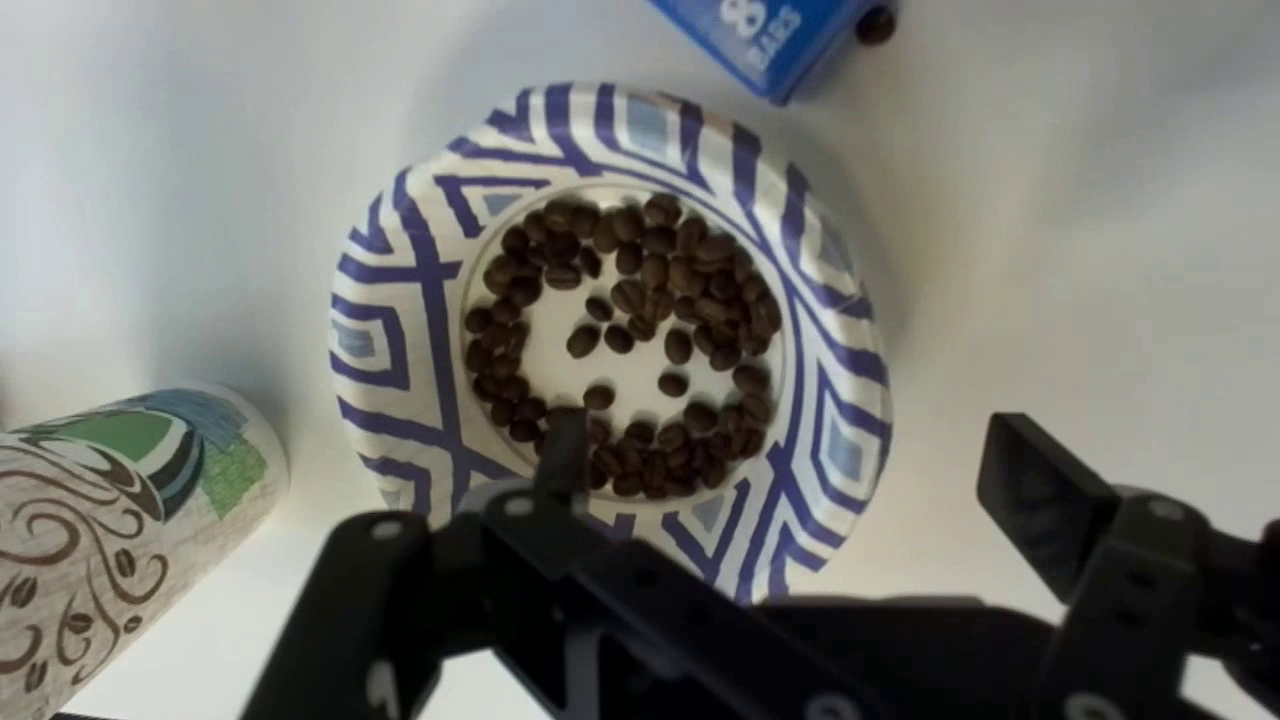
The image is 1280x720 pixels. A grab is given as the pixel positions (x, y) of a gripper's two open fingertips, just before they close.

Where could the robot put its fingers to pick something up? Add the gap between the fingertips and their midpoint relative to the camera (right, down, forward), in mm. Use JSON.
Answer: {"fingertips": [[437, 136], [676, 366]], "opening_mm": 90, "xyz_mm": [-24, -30, 201]}

